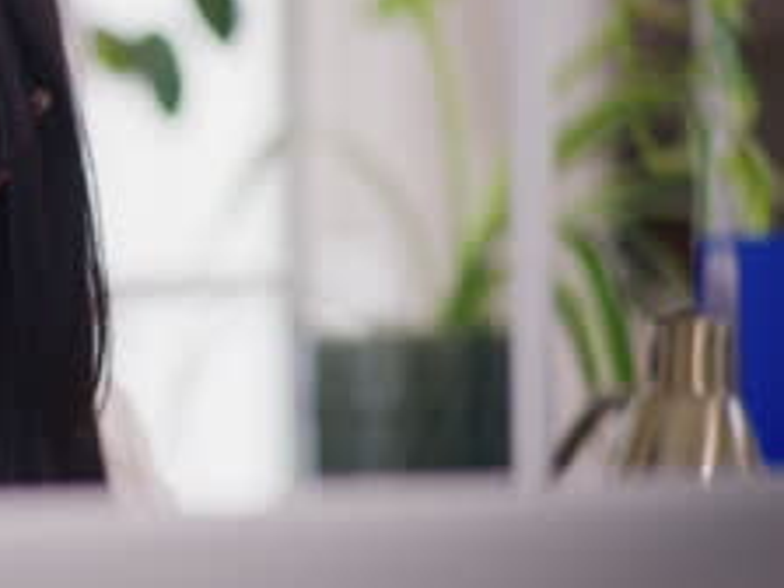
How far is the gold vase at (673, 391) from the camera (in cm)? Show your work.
Endpoints: (552, 457), (761, 456)
True span: about 8.2 cm
Span in the image = sqrt((761 - 552)^2 + (457 - 456)^2) = 209 px
Focal length: about 3500 px
Depth = focal length * true span / span in the image = 3500 * 8.2 / 209 = 137.3 cm
